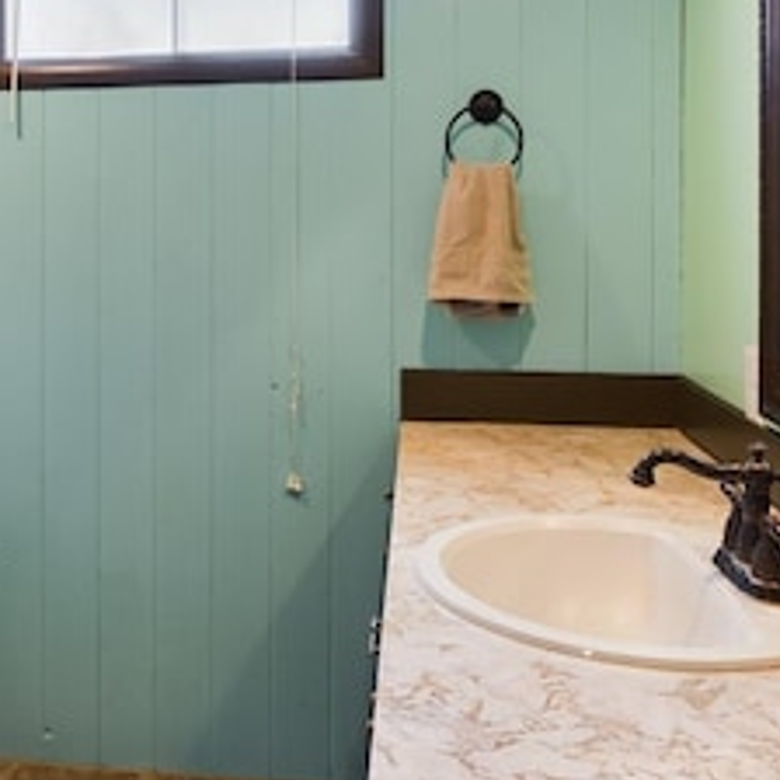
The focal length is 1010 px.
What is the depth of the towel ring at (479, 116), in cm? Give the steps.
Endpoints: (443, 131), (525, 131)
Physical size: about 16.8 cm
Size in the image = 525 - 443 = 82 px
Depth = focal length * physical size / size in the image = 1010 * 16.8 / 82 = 206.9 cm
